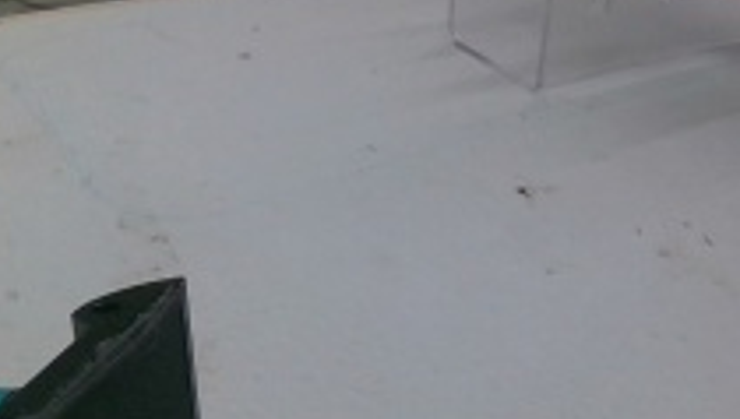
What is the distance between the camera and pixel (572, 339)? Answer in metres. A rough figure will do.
0.19 metres.
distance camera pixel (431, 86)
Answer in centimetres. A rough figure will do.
33 centimetres.
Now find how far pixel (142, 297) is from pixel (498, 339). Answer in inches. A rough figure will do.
4 inches.
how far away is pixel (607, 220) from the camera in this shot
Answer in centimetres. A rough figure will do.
24 centimetres.
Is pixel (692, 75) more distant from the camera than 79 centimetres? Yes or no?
No.
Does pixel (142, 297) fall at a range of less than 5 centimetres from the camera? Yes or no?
No.
